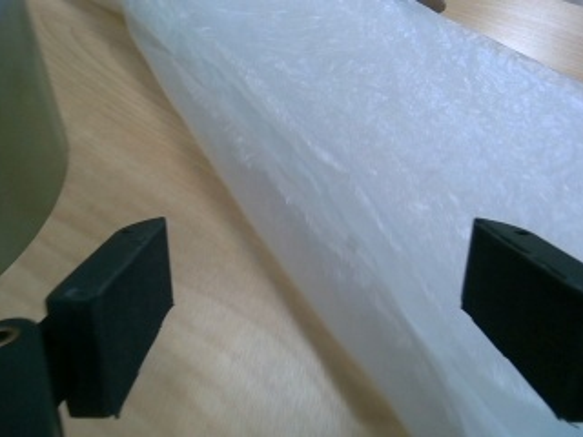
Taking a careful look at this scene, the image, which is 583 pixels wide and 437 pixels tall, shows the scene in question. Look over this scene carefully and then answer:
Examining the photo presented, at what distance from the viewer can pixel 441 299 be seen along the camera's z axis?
15.0 centimetres

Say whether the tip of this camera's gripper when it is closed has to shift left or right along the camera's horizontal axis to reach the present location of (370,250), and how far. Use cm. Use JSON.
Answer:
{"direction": "right", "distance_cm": 2.6}

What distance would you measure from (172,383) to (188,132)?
4.49 inches

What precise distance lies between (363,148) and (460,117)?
6.2 centimetres

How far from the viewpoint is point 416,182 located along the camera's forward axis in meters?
0.185

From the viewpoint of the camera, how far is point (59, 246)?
14.5 centimetres

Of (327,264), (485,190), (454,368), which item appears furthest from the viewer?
(485,190)

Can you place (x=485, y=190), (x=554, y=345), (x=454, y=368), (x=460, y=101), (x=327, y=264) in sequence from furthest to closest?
(x=460, y=101)
(x=485, y=190)
(x=327, y=264)
(x=454, y=368)
(x=554, y=345)

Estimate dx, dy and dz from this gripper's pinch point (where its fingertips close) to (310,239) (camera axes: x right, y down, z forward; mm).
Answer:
(2, 2, 48)

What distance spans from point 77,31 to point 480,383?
0.264 m

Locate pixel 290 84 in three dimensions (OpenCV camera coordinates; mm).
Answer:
(-1, -72, 211)

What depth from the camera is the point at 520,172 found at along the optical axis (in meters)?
0.190

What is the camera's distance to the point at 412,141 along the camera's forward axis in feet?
0.655

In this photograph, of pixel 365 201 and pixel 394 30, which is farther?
pixel 394 30

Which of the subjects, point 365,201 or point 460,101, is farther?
point 460,101

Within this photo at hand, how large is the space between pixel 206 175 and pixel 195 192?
0.034ft

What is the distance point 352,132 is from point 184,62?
0.095 meters

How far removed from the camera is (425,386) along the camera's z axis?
0.131 m

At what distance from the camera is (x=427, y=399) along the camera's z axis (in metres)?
0.129

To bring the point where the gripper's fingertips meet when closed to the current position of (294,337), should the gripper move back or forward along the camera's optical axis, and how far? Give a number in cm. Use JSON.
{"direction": "forward", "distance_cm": 2.4}

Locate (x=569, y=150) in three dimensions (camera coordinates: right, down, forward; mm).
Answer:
(141, -35, 203)

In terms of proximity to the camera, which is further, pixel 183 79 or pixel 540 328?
pixel 183 79

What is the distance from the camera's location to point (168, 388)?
0.122 meters

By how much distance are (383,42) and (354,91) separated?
54 mm

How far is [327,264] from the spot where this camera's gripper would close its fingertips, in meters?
0.044

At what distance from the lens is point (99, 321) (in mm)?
62

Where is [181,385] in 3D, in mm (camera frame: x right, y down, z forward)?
(-35, 52, 123)
